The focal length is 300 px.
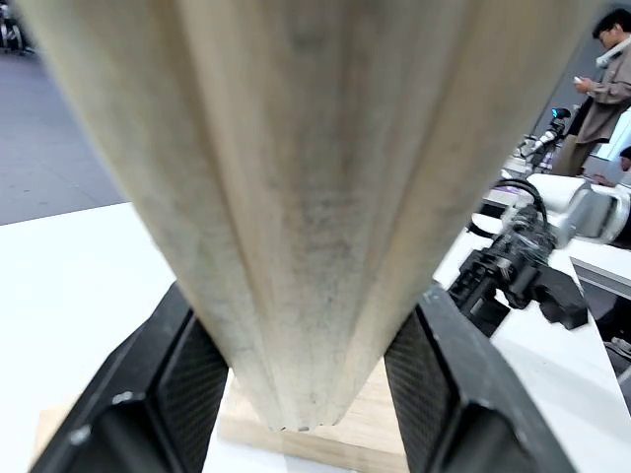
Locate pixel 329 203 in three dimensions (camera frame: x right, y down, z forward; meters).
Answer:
(0.002, -0.006, 0.038)

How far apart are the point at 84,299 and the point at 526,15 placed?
1.193 feet

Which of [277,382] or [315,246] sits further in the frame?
[277,382]

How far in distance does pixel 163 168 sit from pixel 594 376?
0.527 metres

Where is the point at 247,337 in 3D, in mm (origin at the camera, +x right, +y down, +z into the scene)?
(-14, 18, 62)

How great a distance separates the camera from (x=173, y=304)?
0.064 meters

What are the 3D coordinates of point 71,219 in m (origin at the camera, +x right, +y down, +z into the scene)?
(-0.319, -0.043, 0.391)

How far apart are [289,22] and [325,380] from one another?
73 millimetres

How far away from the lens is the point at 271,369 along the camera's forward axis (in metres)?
0.071

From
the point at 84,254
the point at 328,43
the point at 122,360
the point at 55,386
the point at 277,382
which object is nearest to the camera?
the point at 328,43

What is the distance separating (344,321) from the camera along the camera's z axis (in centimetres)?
5.9

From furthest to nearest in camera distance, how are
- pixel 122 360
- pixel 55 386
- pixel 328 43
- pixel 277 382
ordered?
pixel 55 386 → pixel 277 382 → pixel 122 360 → pixel 328 43

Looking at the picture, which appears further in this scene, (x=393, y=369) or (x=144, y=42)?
(x=393, y=369)

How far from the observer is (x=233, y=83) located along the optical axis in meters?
0.030

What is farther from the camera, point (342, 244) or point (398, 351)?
point (398, 351)

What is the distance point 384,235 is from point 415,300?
0.069ft

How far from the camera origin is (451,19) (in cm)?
3.1

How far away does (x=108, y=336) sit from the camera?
0.262m

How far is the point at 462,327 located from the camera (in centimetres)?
6.1

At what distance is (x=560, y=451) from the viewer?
43mm

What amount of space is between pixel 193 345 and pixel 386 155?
0.052 metres

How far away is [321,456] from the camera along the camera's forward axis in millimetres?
213

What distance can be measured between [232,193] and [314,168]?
0.45 inches
